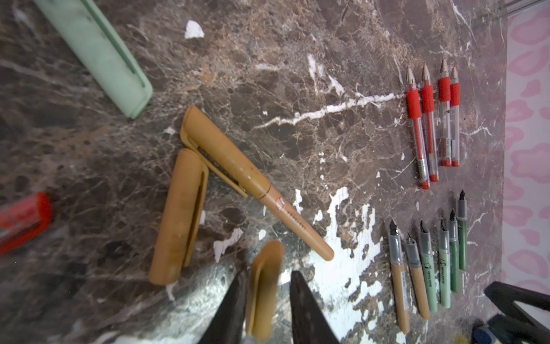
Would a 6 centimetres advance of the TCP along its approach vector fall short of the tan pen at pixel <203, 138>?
No.
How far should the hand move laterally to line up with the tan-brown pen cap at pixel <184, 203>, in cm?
4.0 centimetres to the left.
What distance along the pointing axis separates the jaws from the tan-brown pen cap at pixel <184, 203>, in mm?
13 millimetres.
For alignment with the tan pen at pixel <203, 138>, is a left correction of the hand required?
Yes.
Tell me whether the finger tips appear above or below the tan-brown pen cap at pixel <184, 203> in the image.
Below.
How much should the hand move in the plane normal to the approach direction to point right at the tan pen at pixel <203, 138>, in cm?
3.2 centimetres to the left, 5.9 centimetres up.
